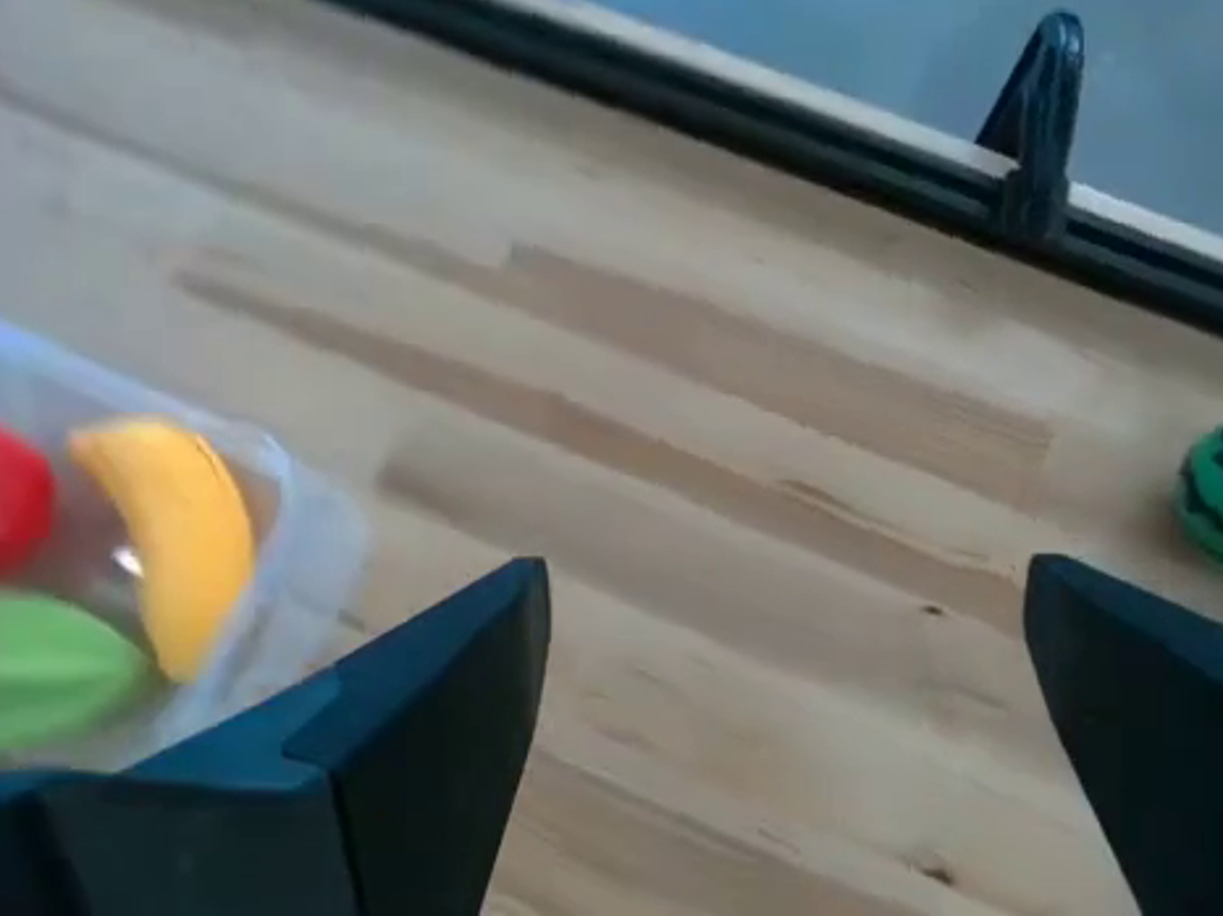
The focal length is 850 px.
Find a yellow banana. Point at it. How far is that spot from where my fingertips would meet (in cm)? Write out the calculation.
Where the fingertips would meet: pixel (796, 589), depth ≈ 10.9 cm
Yellow banana: pixel (150, 460), depth ≈ 29.8 cm
Forward = object depth - fingertip depth = 29.8 - 10.9 = 18.9 cm
Right of the fingertips ≈ -20.9 cm
Down from the fingertips ≈ -1.3 cm
Total distance = √(forward² + right² + down²) = √(18.9² + (-20.9)² + (-1.3)²) = 28.2 cm
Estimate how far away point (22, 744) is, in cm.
29.6
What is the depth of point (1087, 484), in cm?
32.5
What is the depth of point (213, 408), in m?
0.332
